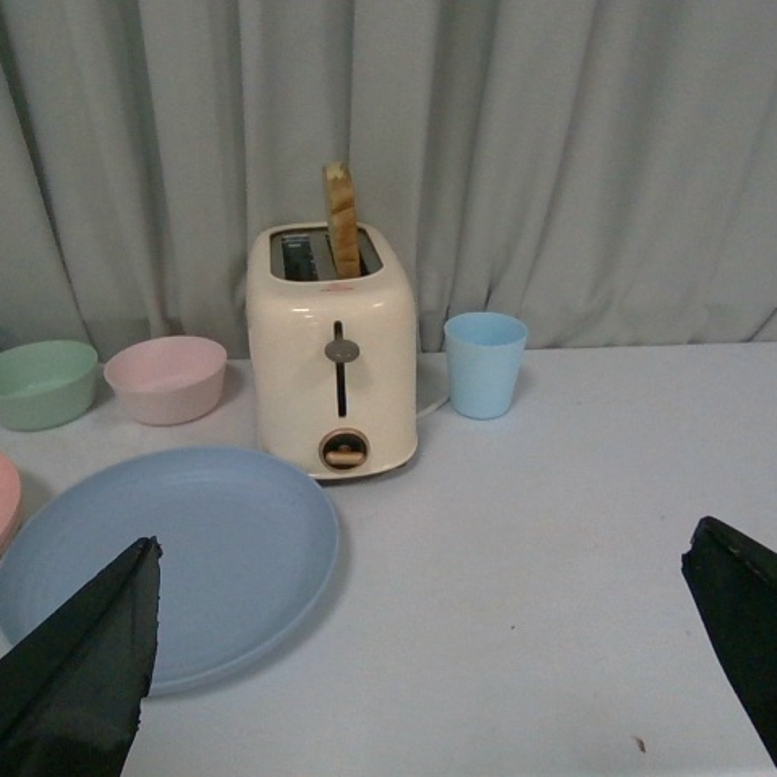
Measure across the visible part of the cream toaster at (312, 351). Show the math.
Actual size ≈ 12.5 cm
Opposite edges: (252, 352), (415, 350)
Size in pixels = √((415 - 252)² + (352 - 350)²) = 163 px
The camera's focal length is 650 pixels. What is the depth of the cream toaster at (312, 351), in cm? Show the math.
Distance = focal length · actual size / size in pixels = 650 · 12.5 / 163 = 49.8 cm
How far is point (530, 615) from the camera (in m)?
0.42
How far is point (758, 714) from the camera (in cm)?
8.6
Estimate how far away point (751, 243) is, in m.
0.66
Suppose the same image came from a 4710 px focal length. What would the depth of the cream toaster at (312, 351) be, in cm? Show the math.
Distance = focal length · actual size / size in pixels = 4710 · 12.5 / 163 = 361.2 cm
